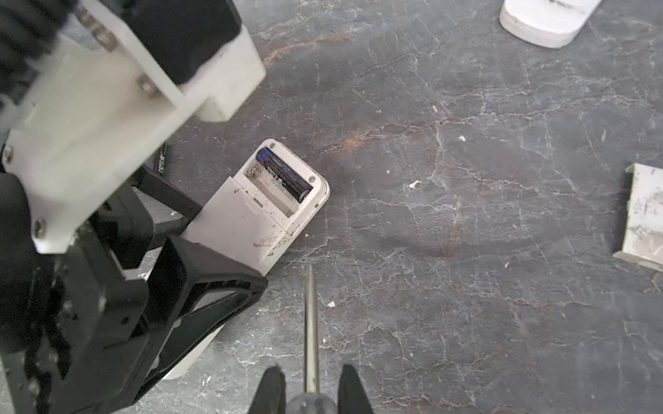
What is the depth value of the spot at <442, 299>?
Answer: About 8.2 in from the camera.
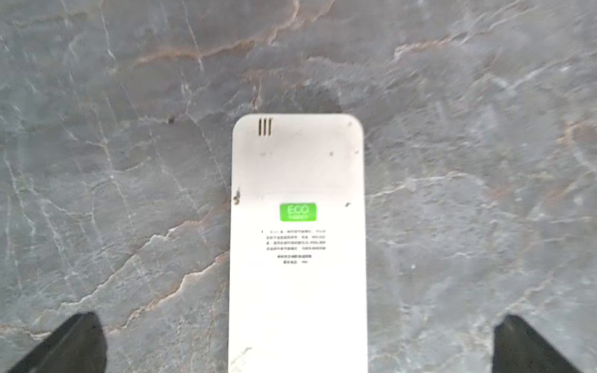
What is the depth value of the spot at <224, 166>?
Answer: About 7.6 in from the camera.
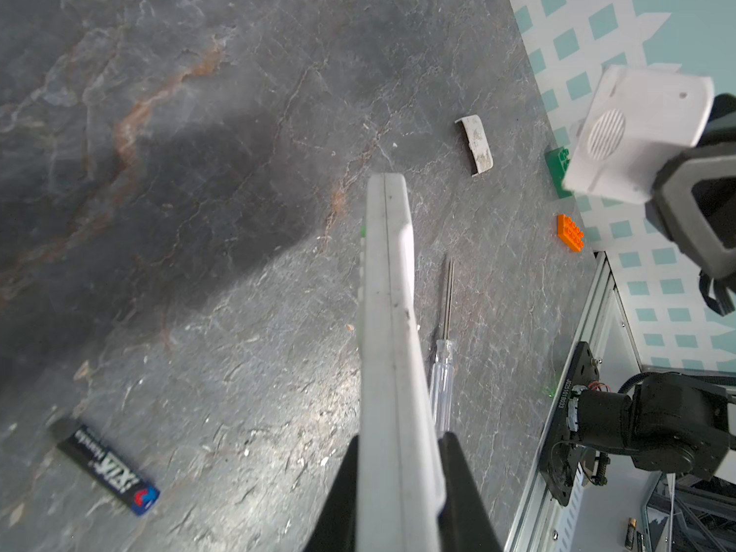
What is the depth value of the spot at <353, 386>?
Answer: About 8.8 in from the camera.
